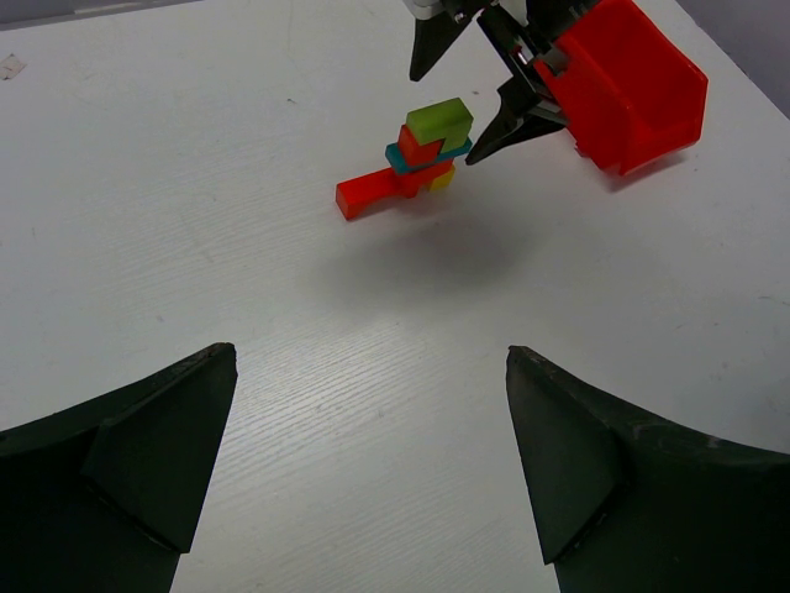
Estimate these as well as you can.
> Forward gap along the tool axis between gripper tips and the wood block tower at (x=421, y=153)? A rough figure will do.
26cm
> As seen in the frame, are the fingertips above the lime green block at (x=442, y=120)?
no
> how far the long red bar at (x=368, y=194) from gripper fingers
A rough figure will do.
31cm
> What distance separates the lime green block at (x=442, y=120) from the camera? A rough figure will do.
38cm
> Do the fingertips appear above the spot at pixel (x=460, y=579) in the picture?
yes
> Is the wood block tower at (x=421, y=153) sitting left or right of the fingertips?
right
